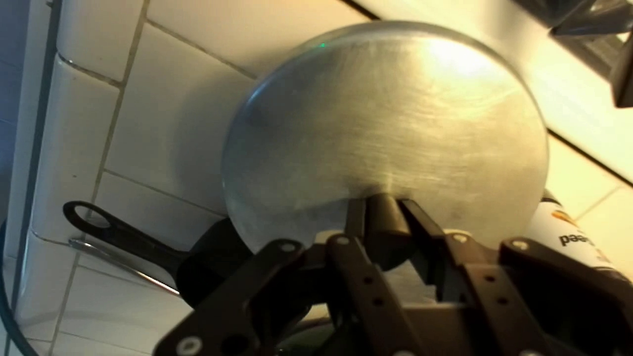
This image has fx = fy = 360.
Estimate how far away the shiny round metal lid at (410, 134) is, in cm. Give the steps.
Actual size: about 13.4 cm
Edges: (227, 138), (545, 132)
Size in pixels = sqrt((545 - 227)^2 + (138 - 132)^2) = 318 px
Distance from the camera = focal length * actual size / size in pixels = 360 * 13.4 / 318 = 15.2 cm
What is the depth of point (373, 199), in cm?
16.2
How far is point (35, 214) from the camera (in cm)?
27.4
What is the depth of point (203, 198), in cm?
26.8
